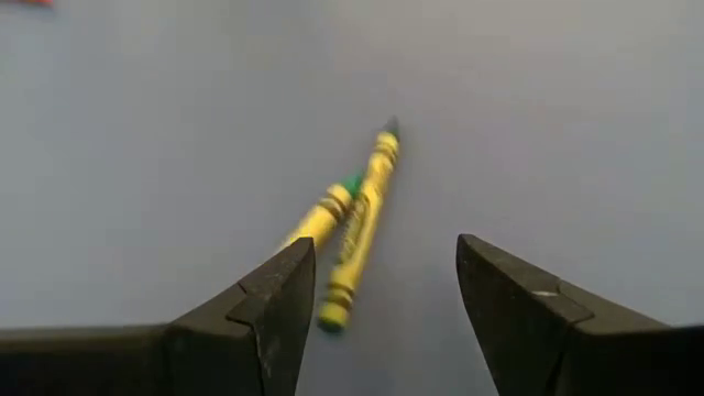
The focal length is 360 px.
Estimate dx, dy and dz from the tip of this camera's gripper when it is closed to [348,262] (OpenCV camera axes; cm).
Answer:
(-1.2, 0.3, 1.0)

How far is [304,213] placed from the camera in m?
0.14

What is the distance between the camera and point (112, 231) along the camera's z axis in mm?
129

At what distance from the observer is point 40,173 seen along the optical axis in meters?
0.14

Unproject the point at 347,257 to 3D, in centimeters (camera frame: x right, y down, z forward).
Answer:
(-0.2, 2.1, 12.0)

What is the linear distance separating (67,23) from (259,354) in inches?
9.52

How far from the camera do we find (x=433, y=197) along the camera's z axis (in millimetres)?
141

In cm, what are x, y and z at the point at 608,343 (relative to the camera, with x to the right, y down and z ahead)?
(3.7, 2.1, 5.1)

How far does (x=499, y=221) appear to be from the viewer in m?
0.14

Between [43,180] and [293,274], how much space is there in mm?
126

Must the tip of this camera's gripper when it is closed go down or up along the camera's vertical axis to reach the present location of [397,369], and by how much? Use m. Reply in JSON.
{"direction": "down", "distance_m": 0.033}

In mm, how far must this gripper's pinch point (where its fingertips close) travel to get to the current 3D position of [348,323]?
25

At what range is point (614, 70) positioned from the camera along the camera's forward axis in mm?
193

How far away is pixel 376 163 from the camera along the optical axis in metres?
0.14

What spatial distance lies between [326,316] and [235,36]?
6.59 inches

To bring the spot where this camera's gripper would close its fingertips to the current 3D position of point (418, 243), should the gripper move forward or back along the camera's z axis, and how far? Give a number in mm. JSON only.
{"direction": "forward", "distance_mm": 20}

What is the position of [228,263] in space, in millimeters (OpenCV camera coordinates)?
(-42, 23, 123)

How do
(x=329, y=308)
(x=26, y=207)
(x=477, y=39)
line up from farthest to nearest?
(x=477, y=39) > (x=26, y=207) > (x=329, y=308)

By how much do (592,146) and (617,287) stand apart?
0.07 meters

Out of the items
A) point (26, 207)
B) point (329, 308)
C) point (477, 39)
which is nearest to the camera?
point (329, 308)

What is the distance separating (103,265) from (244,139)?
71 mm

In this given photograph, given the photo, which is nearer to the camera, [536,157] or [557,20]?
[536,157]

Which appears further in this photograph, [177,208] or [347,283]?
[177,208]

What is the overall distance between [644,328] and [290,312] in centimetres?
6.5

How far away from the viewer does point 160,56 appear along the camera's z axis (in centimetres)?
18.9

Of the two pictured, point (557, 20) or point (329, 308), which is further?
point (557, 20)

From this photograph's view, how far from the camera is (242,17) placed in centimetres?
21.3
